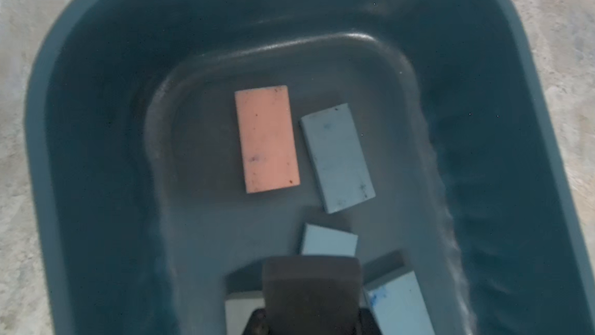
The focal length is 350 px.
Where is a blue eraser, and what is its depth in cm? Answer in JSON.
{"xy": [335, 159], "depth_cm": 16.3}
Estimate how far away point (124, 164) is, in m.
0.141
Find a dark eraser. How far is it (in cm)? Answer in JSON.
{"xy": [308, 283], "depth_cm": 8.8}
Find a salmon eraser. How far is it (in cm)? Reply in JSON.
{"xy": [267, 137], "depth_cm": 15.8}
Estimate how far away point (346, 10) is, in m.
0.160
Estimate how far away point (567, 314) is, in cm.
12.6
